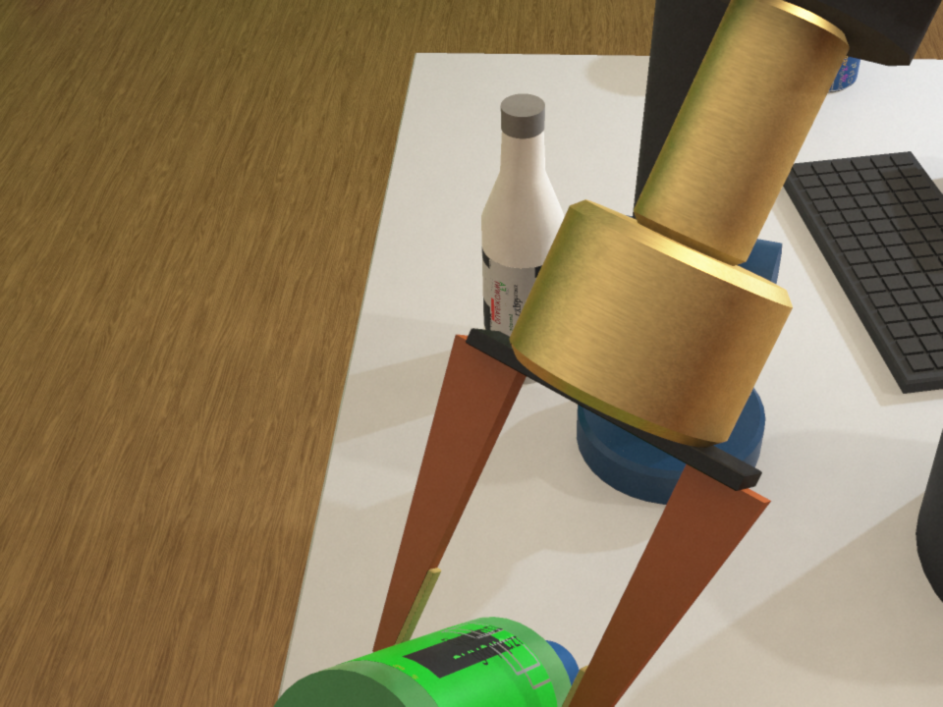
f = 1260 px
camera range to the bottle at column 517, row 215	88.2 centimeters
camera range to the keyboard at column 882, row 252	106.5 centimeters
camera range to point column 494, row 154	122.3 centimeters
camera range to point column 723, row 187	39.2 centimeters
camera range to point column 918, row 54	322.1 centimeters
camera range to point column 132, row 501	215.8 centimeters
